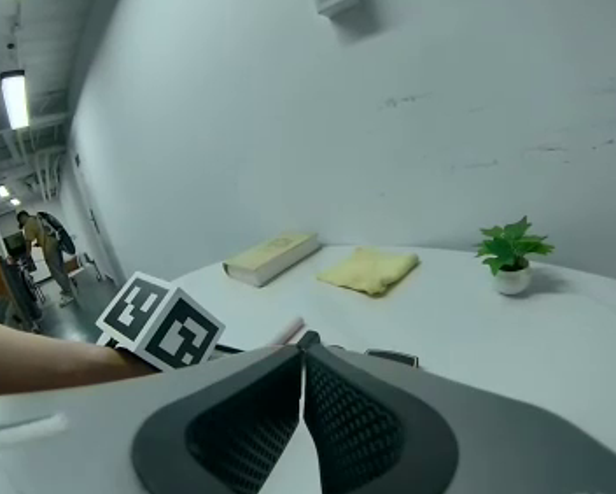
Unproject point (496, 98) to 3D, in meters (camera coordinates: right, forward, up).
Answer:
(0.336, 0.365, 0.258)

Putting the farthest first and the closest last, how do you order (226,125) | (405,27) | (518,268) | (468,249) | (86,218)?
(86,218)
(226,125)
(468,249)
(405,27)
(518,268)

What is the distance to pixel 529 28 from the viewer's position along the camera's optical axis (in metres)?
0.275

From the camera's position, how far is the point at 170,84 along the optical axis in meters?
0.881

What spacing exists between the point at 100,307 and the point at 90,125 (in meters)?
2.564

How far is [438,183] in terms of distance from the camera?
494mm

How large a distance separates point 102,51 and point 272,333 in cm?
205.7

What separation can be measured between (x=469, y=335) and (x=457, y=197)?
297 millimetres

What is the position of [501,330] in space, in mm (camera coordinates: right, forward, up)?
(243, 285, -110)

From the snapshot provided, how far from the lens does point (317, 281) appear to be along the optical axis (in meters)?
0.554

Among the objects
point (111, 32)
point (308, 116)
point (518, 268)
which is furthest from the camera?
point (111, 32)

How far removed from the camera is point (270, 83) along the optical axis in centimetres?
61.9

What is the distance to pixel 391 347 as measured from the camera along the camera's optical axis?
1.069 ft

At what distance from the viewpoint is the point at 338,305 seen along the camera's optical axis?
450 millimetres

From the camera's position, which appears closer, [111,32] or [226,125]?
[226,125]

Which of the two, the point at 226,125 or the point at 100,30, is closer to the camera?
the point at 226,125

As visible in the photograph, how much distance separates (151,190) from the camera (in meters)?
1.347

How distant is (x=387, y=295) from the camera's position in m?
0.438

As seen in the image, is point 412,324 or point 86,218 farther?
point 86,218

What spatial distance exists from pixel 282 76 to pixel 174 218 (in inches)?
38.85

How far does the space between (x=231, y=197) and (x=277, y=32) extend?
554mm

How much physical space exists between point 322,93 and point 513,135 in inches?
16.28

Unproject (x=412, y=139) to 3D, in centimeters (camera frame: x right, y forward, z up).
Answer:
(21.3, 48.8, 21.7)
